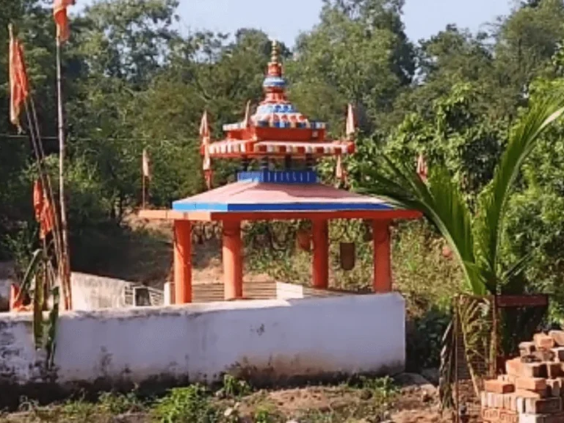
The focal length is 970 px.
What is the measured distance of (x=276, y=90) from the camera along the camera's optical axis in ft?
40.6

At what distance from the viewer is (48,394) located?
32.7 feet

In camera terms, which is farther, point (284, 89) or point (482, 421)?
point (284, 89)

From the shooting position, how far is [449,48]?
4454cm

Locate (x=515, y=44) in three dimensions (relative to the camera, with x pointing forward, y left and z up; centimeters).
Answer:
(3998, -958, 687)

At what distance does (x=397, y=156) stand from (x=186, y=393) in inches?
125

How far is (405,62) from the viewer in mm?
46536

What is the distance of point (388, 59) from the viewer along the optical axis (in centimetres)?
4219

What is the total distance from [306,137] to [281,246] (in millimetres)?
7424

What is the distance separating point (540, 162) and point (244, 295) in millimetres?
4461

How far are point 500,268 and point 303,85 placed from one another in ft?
102

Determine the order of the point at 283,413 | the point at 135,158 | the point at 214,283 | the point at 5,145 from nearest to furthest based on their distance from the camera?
1. the point at 283,413
2. the point at 214,283
3. the point at 5,145
4. the point at 135,158

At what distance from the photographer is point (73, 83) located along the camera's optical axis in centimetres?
2817

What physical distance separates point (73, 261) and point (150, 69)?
102 ft

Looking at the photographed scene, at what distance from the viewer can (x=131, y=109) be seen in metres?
30.9

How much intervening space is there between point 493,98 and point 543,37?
1108 cm

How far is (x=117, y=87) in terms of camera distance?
3881cm

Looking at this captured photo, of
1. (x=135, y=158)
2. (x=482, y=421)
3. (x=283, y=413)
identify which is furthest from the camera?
(x=135, y=158)

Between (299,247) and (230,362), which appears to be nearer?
(230,362)

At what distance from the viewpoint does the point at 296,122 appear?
39.1 ft

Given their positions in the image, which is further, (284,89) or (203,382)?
(284,89)

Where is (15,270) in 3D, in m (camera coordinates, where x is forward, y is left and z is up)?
(18.40, 5.05, -1.12)

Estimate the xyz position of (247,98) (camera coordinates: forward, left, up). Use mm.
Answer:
(27359, 961, 3172)
